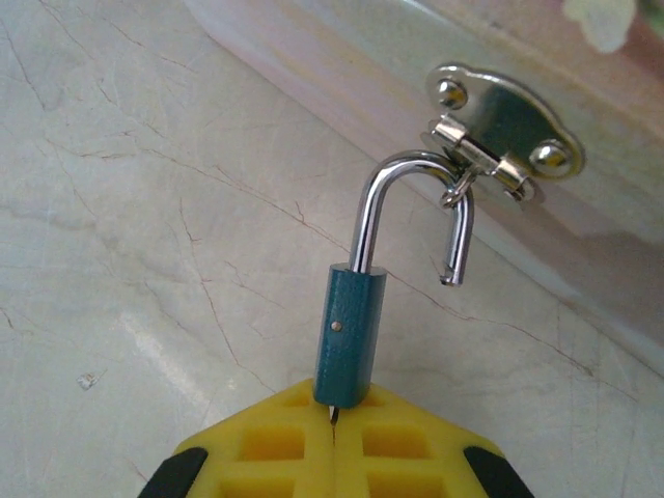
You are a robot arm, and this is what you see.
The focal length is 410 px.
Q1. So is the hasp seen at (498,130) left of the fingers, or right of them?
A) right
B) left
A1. A) right

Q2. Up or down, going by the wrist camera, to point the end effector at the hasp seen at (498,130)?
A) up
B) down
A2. A) up

